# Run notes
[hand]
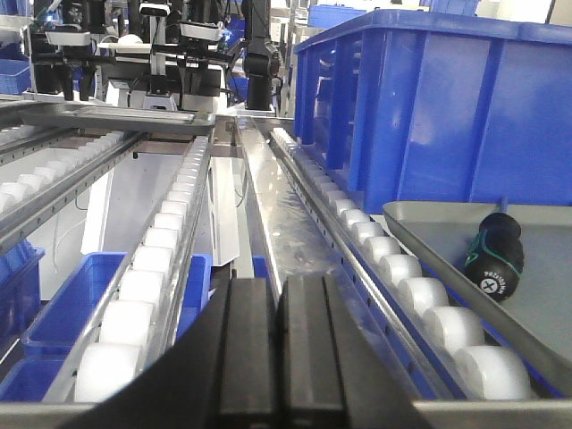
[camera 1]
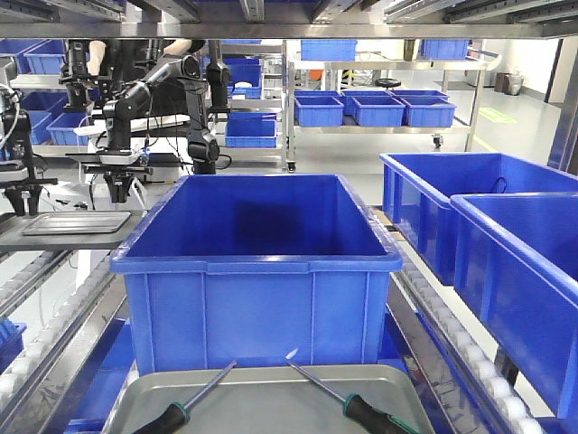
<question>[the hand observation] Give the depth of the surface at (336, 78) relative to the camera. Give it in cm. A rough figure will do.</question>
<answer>50</answer>
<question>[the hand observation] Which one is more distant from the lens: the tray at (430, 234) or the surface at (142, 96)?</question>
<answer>surface at (142, 96)</answer>
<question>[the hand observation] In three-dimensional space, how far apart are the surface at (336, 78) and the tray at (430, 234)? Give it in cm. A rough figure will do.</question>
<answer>23</answer>
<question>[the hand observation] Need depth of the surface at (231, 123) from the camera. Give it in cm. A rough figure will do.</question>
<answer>109</answer>
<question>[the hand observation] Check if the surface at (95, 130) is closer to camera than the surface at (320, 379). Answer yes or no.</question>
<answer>No</answer>
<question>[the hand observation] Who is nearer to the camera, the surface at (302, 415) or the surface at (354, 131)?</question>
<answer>surface at (302, 415)</answer>
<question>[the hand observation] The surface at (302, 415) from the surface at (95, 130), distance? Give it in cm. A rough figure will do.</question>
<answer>95</answer>
